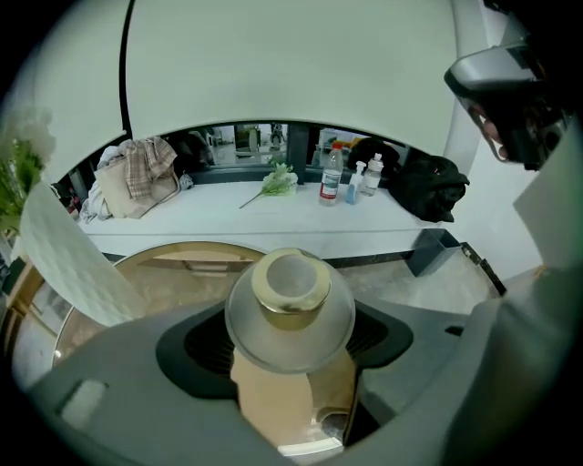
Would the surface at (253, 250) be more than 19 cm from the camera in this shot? Yes.
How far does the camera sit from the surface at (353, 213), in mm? 519 mm.
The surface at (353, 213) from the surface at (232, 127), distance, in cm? 78.2 cm.
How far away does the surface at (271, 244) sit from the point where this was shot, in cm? 49.5 cm.
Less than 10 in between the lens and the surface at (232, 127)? No.
